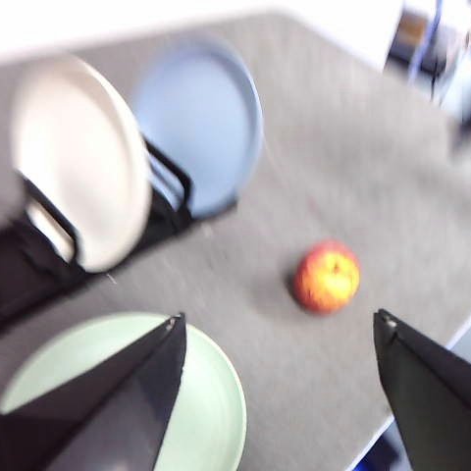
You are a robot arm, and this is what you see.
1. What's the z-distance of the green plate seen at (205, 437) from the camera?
39.4 cm
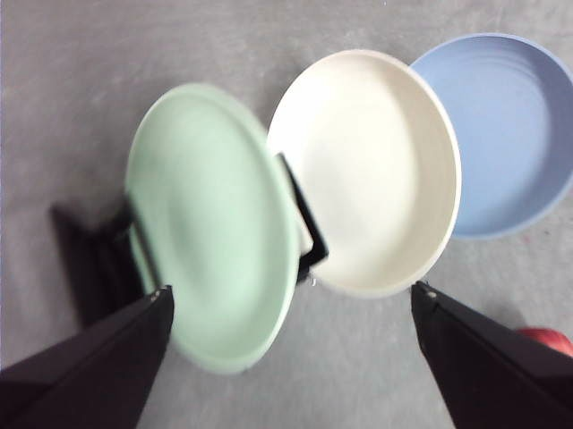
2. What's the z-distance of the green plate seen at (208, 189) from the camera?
31.2 cm
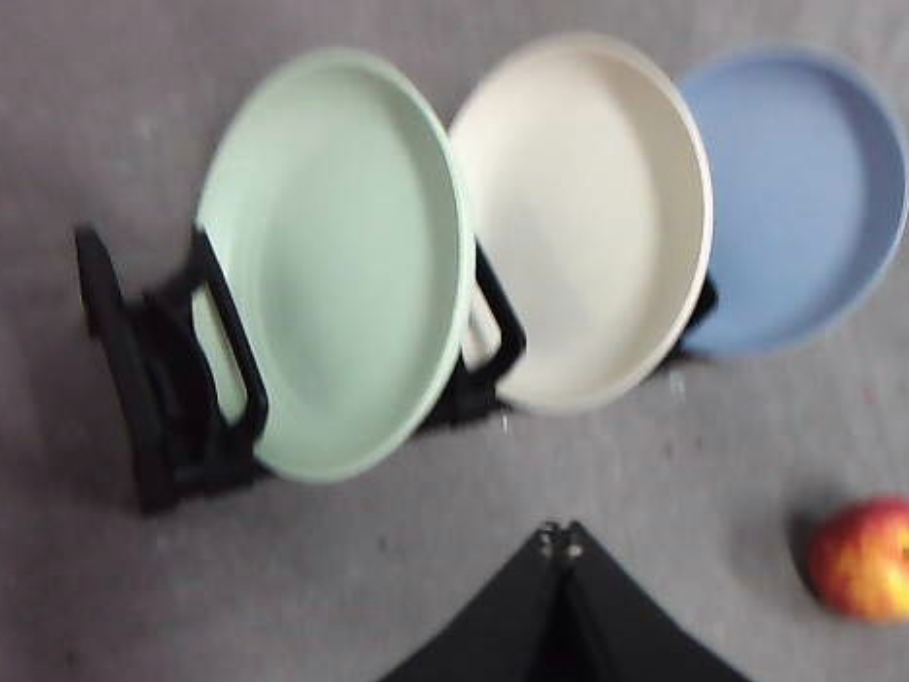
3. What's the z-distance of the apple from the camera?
50.2 cm
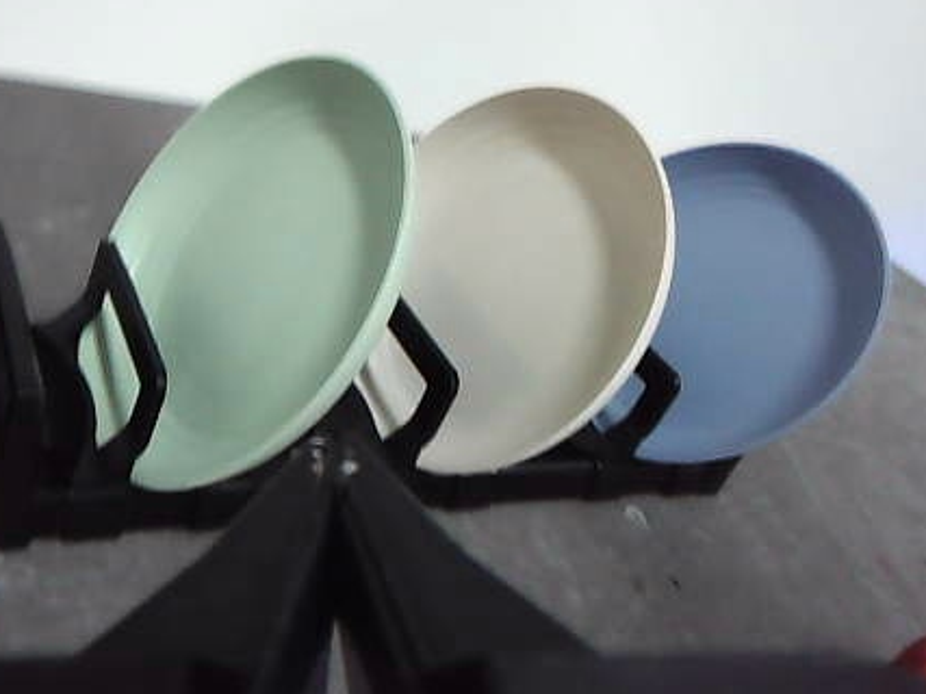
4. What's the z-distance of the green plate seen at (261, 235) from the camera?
44.1 cm
